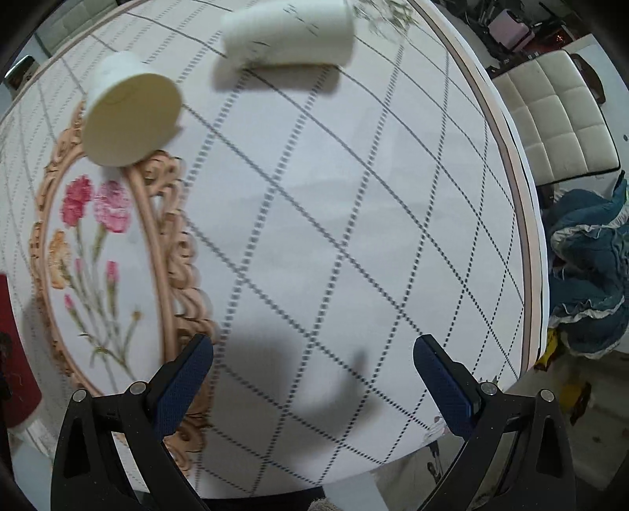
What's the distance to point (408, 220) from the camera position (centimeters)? approx. 16 centimetres
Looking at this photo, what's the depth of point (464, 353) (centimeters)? approx. 18 centimetres
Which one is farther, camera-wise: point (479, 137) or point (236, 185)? point (479, 137)
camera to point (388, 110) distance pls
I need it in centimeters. approx. 16 centimetres
